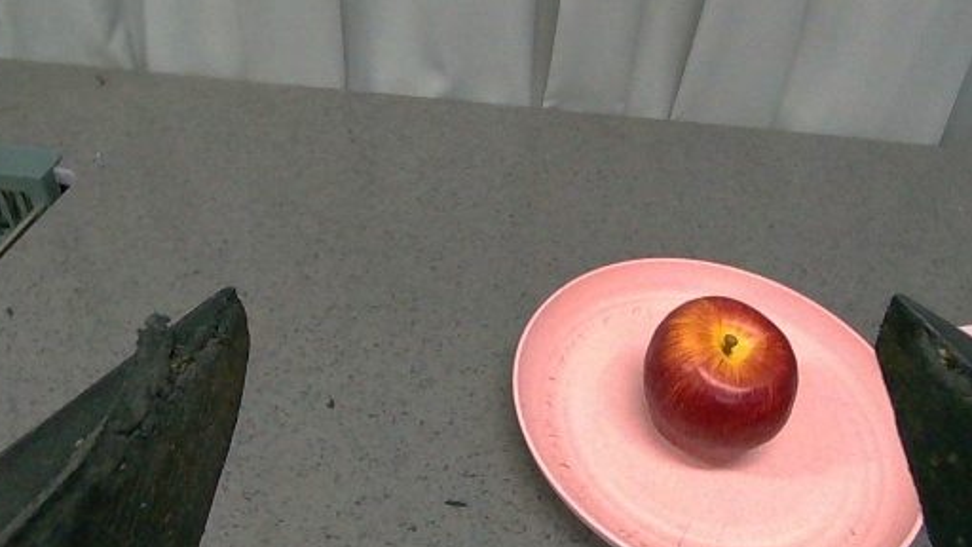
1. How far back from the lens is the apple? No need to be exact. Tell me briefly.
Maybe 383 millimeters.
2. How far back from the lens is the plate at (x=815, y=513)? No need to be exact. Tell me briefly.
Maybe 391 millimeters.
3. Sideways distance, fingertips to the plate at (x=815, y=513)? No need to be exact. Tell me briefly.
About 161 millimeters to the right, I think.
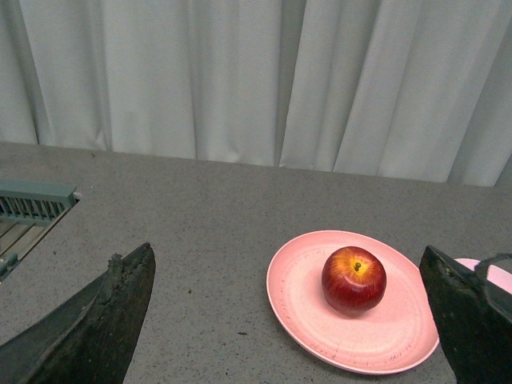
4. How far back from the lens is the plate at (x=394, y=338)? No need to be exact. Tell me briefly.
Maybe 391 millimeters.
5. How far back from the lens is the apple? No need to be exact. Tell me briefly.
Maybe 384 millimeters.
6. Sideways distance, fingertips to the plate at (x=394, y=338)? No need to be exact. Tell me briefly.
About 161 millimeters to the right, I think.
